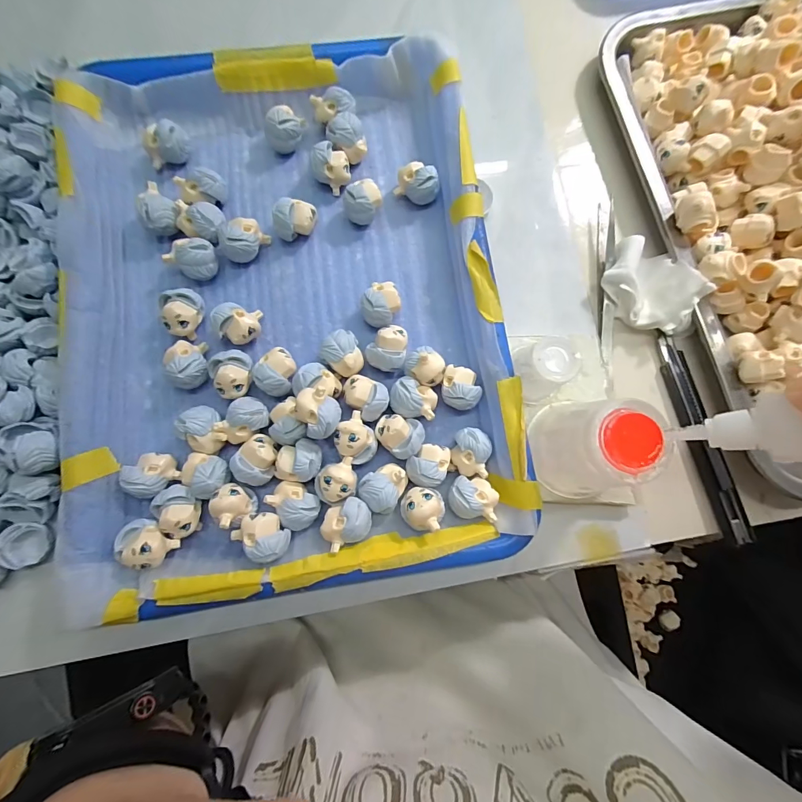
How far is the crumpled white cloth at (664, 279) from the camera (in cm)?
25.1
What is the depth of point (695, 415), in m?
0.244
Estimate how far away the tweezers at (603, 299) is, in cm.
26.3
